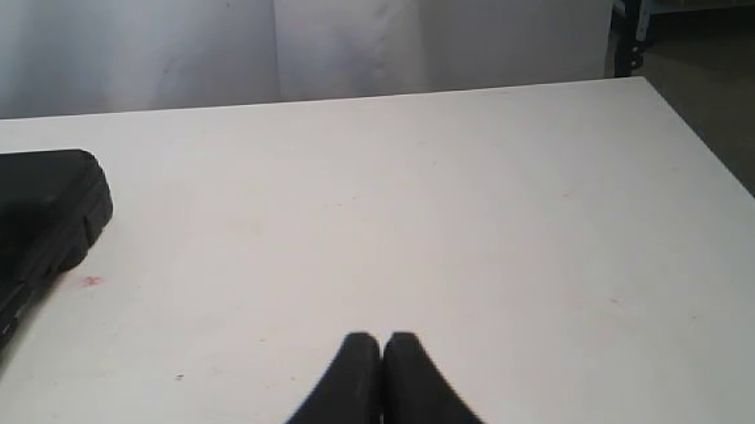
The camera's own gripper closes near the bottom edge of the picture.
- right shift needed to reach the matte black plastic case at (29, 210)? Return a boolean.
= false
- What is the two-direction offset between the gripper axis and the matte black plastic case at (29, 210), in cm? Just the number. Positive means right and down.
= -23, 6
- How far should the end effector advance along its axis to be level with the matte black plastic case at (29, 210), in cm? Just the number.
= 31
